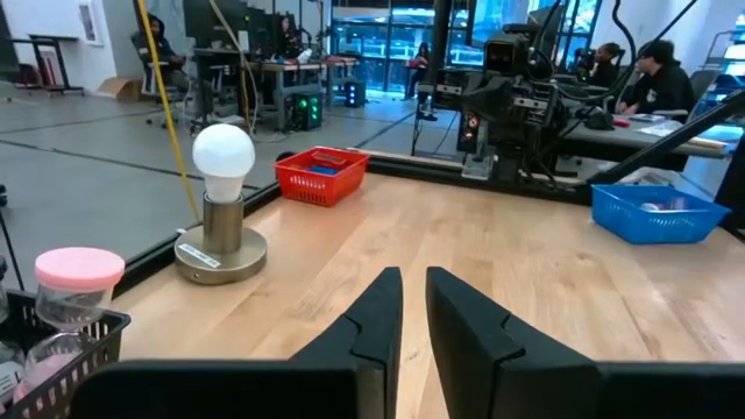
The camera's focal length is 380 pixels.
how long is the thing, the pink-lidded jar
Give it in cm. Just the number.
5.0
